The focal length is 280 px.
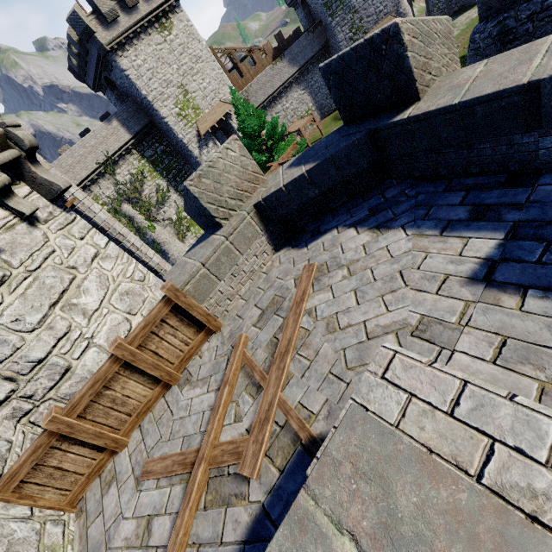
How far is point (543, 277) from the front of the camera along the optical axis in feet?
8.20

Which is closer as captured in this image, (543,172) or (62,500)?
(543,172)

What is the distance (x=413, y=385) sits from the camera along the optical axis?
5.23 ft

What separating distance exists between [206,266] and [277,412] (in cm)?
260

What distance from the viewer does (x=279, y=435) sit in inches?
118

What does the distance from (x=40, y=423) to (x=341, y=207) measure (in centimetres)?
675

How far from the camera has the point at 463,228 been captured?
3312 millimetres

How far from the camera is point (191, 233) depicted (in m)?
36.5

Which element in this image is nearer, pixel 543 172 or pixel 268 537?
pixel 268 537

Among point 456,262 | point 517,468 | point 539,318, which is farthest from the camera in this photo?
point 456,262

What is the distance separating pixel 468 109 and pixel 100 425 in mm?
6494

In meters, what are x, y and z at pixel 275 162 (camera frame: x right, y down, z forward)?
(-0.03, -6.88, 16.73)

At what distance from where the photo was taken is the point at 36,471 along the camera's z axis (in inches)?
149

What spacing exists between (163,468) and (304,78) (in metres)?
47.0

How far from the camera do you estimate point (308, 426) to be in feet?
9.24

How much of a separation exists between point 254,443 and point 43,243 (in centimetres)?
557

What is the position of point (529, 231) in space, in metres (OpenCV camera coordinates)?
(2.62, -0.46, 2.86)

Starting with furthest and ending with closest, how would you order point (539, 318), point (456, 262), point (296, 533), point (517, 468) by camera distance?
point (456, 262) → point (539, 318) → point (296, 533) → point (517, 468)

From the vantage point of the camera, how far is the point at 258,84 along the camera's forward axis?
3641 cm

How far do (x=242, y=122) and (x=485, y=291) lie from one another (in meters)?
18.8

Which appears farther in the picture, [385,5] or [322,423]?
[385,5]

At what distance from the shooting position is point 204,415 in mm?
3801

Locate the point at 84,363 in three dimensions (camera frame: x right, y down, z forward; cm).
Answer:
(-367, 168, 528)
